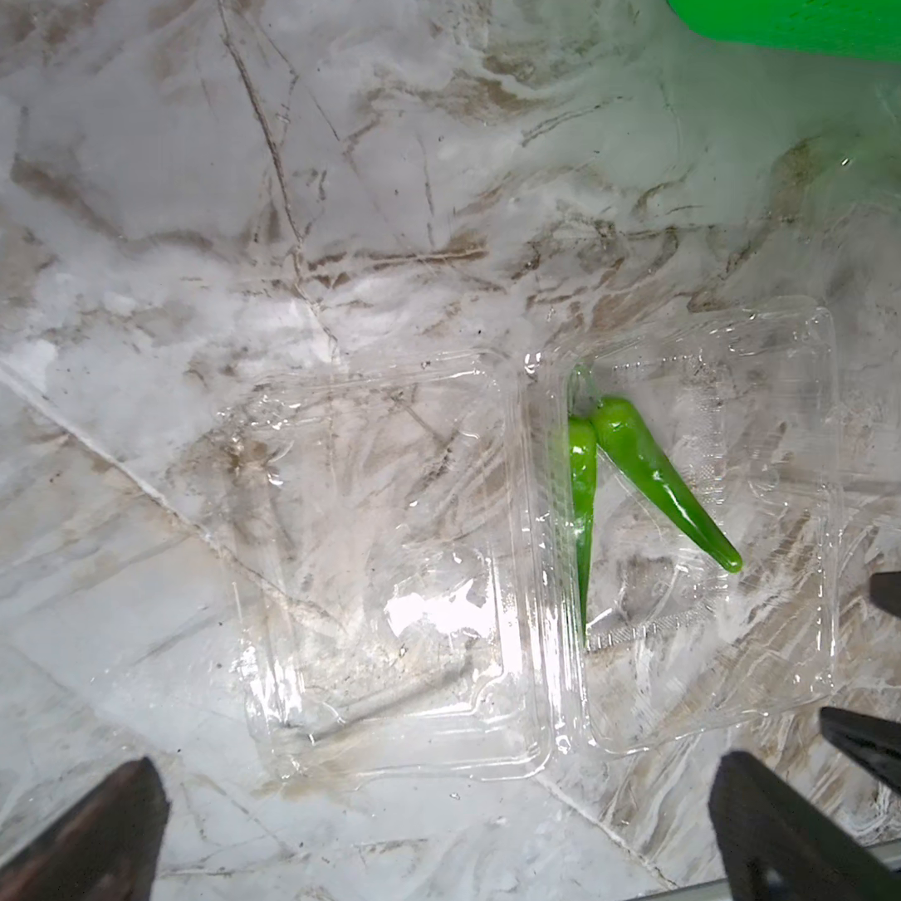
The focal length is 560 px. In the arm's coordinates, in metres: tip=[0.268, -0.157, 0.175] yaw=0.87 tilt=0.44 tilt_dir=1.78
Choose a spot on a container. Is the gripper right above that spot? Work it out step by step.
Container: at (392, 522)
Spot straight below the gripper: (342, 539)
Gap right in the image ≈ 0.022 m
Gap up in the image ≈ 0.006 m
Image right, in the arm's axes = (cos(yaw), sin(yaw)) = (cos(0.87), sin(0.87)) = (0.645, 0.764)
Image up, in the arm's axes = (-sin(yaw), cos(yaw)) = (-0.764, 0.645)
Move = gap right × image right + gap up × image up = 0.022 × (0.645, 0.764) + 0.006 × (-0.764, 0.645) = (0.010, 0.021) m
New position = tip + move = (0.268, -0.157) + (0.010, 0.021) = (0.278, -0.136) m
Length of the move = √(0.010² + 0.021²) = 0.023 m
Lined up (within 0.02 m)? 0.023 ≥ 0.02, so no
